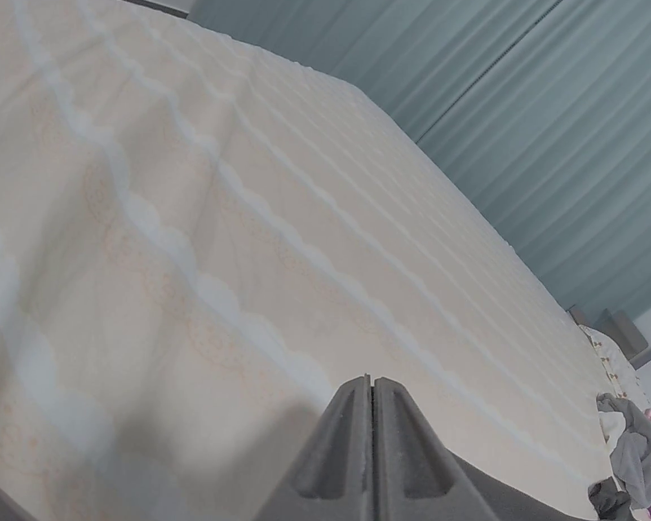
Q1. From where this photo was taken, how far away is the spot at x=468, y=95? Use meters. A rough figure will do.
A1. 1.13 meters

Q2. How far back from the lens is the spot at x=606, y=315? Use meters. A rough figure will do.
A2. 1.26 meters

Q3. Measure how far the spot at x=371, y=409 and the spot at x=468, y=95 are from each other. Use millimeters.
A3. 1476 millimeters

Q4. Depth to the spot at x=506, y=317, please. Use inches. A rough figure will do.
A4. 16 inches

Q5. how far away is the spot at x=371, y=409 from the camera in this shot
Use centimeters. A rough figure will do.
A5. 8 centimeters

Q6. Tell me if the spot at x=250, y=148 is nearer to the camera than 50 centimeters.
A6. yes

